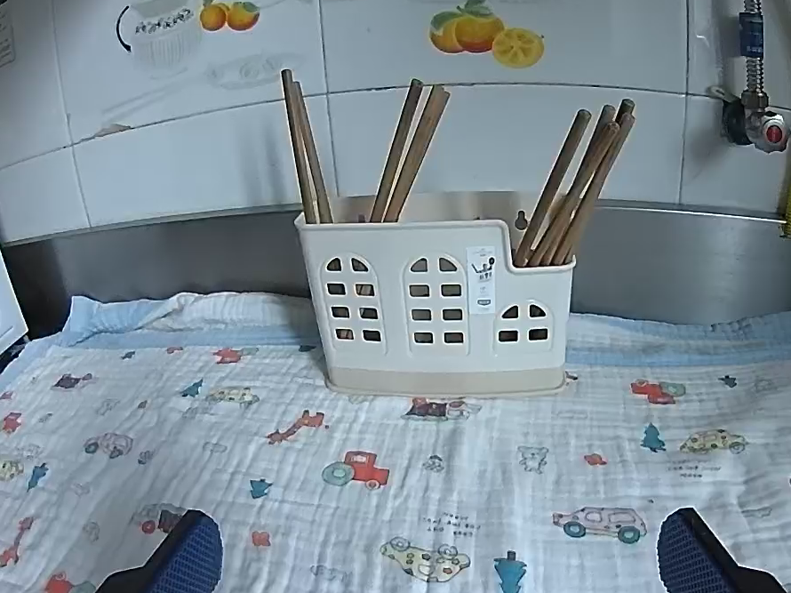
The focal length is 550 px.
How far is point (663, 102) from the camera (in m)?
0.422
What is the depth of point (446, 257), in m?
0.358
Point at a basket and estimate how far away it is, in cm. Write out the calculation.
Location: (425, 305)
Endpoints: (312, 297), (570, 293)
Size in pixels = sqrt((570 - 312)^2 + (297 - 293)^2) = 258 px
Physical size: about 18.6 cm
Depth = focal length * physical size / size in pixels = 550 * 18.6 / 258 = 39.7 cm
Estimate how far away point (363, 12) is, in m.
0.412
